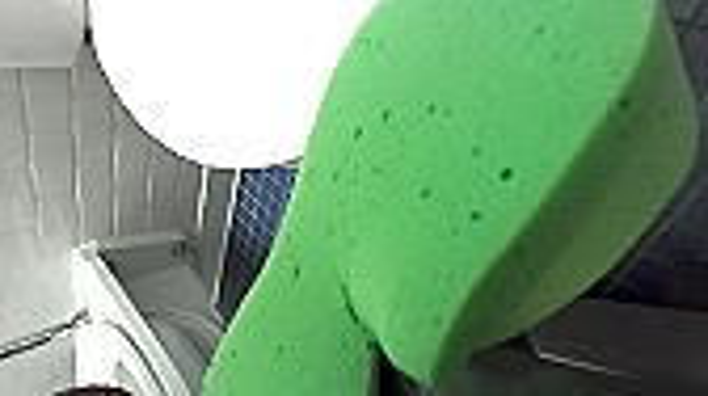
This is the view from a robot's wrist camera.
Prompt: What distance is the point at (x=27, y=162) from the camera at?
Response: 73.3 cm

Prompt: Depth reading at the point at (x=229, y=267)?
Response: 123.9 cm

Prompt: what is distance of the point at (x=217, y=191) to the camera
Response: 110.7 cm

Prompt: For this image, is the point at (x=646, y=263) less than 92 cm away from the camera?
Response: yes

